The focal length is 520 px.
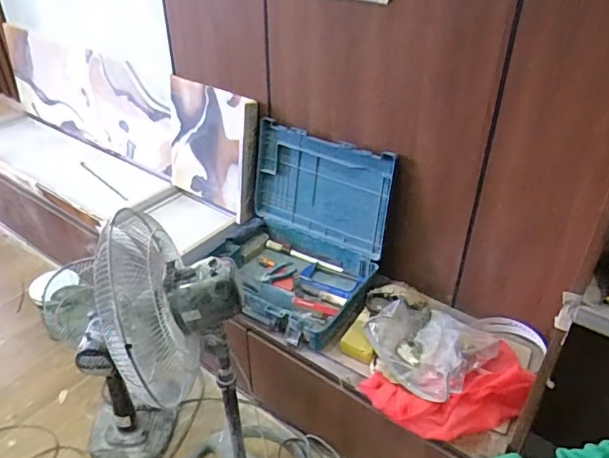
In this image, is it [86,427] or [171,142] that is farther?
[171,142]

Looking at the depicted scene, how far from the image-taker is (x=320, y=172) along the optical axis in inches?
65.34

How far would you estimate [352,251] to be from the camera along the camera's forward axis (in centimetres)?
168.0

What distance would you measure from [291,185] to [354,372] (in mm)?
666

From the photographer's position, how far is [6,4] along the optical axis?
94.82 inches

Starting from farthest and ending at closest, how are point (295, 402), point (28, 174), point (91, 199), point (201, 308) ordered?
point (28, 174) > point (91, 199) > point (295, 402) > point (201, 308)

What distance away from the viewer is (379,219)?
1.598 meters

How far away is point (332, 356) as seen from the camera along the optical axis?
4.687 feet

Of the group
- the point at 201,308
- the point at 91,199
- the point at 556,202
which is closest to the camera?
the point at 201,308

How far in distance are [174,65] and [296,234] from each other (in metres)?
0.762

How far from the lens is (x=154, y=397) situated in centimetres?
101.1

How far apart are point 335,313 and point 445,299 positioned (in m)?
0.381

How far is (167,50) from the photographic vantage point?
72.45 inches

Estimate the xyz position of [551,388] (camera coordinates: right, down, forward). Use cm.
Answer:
(52.4, 33.9, 110.1)

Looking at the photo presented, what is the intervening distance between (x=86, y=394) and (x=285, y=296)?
91.0cm

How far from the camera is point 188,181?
2108 mm

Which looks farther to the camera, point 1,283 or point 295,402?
point 1,283

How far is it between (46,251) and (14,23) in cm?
108.0

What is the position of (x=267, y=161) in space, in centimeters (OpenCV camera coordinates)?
(-12.5, -23.0, 176.3)

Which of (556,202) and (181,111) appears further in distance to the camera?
(181,111)

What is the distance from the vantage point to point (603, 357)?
3.295 ft

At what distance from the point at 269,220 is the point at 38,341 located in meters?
1.077

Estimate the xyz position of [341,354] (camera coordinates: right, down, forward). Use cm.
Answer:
(10.1, 34.5, 142.6)
